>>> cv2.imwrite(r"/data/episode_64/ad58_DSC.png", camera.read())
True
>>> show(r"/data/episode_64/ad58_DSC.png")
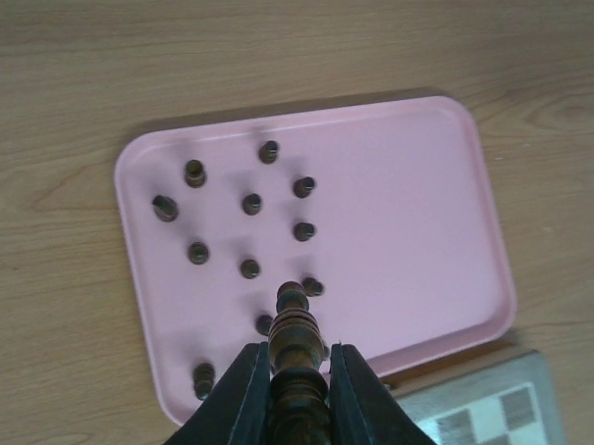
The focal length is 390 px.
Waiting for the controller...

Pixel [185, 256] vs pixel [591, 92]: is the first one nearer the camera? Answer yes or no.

Yes.

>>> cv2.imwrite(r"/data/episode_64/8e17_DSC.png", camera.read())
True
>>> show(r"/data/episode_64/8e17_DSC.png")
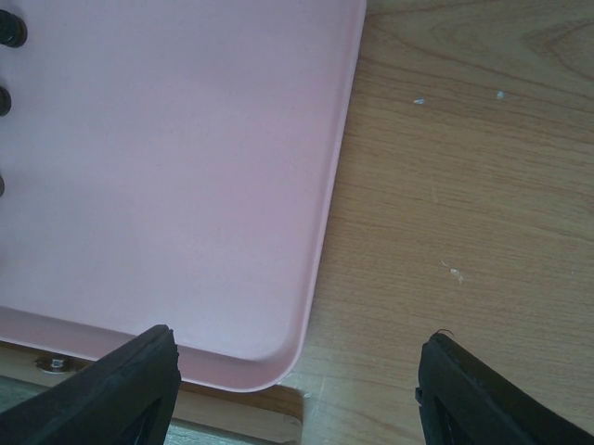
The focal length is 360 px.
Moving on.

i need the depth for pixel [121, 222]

19.0 cm.

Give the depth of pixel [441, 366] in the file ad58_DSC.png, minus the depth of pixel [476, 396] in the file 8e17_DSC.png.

26.6 cm.

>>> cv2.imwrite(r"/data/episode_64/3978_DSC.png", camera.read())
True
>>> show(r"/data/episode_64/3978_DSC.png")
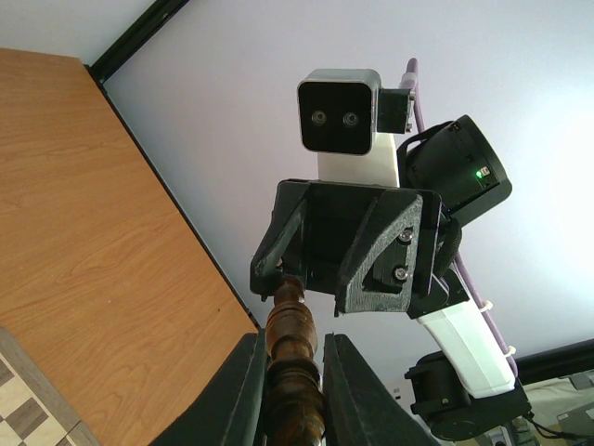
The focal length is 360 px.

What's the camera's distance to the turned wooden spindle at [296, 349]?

10.1 cm.

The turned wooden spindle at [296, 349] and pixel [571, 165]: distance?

76.8 cm.

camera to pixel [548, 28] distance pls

61.1 cm.

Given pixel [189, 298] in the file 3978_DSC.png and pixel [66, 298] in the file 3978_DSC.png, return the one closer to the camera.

Pixel [66, 298] in the file 3978_DSC.png.

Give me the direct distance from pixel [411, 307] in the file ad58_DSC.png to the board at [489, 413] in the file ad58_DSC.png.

10.5 cm.

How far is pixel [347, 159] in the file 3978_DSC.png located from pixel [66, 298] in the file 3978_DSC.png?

47.3 cm.

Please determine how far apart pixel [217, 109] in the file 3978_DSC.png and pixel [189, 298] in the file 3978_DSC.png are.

40.7 cm.

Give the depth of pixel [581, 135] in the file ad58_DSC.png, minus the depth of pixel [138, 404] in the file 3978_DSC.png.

-12.9 cm.

